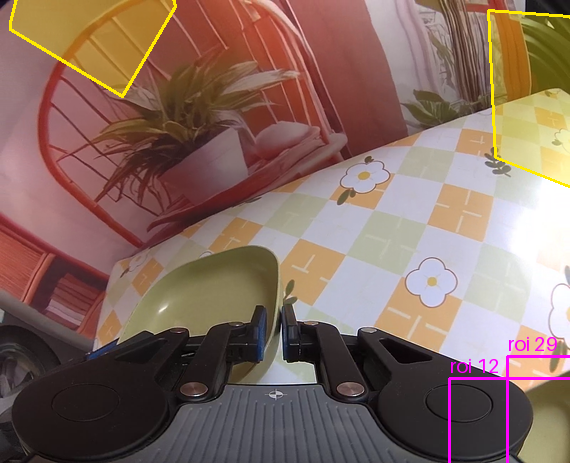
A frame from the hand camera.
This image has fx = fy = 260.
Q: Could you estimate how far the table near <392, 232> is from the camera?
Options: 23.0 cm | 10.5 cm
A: 23.0 cm
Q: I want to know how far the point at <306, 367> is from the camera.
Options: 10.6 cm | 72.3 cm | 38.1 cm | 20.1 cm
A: 20.1 cm
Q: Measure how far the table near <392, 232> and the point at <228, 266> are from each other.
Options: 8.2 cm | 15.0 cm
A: 15.0 cm
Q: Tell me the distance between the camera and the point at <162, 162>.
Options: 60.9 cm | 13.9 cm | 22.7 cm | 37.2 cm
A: 37.2 cm
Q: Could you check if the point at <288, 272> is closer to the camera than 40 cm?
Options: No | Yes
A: Yes
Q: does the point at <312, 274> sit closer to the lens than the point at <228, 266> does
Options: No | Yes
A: No
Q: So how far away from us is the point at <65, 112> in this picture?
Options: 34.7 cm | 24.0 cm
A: 24.0 cm
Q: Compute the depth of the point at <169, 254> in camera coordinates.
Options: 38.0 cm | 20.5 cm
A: 38.0 cm
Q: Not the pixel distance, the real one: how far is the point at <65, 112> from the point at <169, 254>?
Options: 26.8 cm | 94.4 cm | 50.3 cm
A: 26.8 cm
